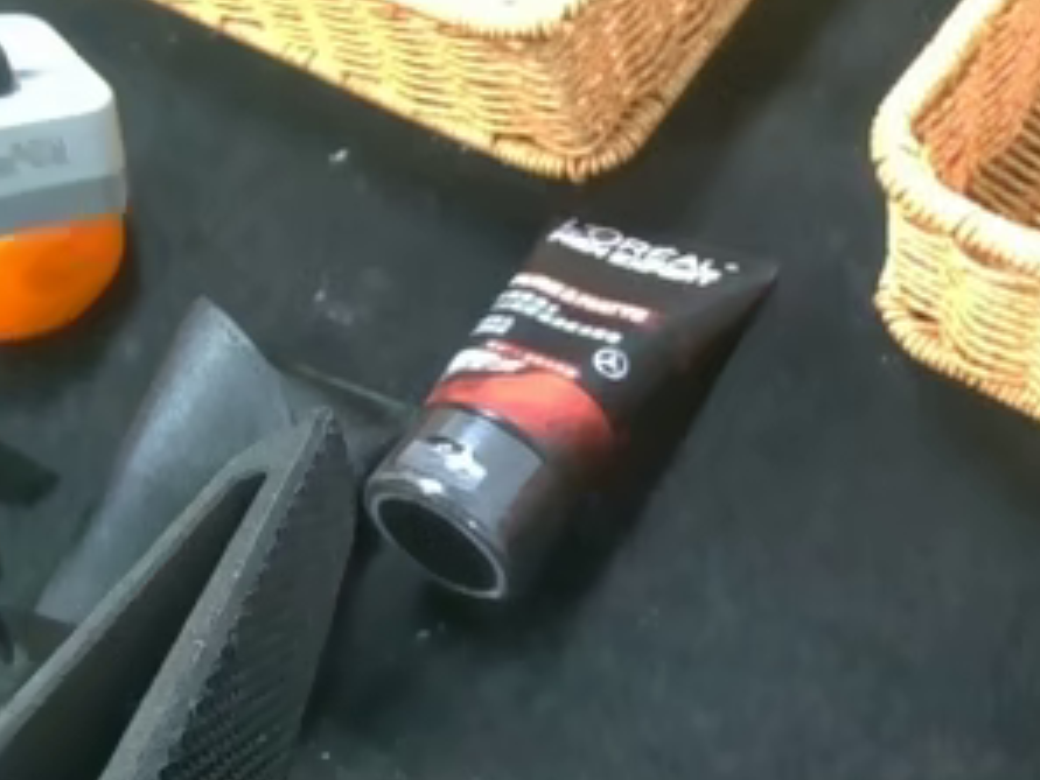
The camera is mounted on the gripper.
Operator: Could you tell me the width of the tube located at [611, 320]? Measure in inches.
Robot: 2.0
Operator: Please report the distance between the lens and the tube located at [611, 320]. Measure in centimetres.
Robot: 31.4
